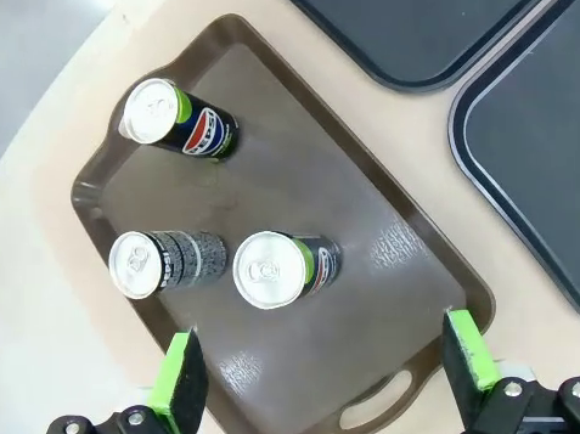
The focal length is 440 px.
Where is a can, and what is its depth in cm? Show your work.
Position in the image: (280, 266)
Edge pixels: (282, 306), (290, 234)
Apparent size = sqrt((290 - 282)^2 + (306 - 234)^2) = 72 px
Physical size ≈ 4.8 cm
Distance from the camera = focal length * physical size / apparent size = 440 * 4.8 / 72 = 29.3 cm
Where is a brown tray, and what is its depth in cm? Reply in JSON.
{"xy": [296, 364], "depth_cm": 40.3}
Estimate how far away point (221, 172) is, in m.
0.432
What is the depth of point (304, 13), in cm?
39.9
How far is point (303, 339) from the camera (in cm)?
40.2
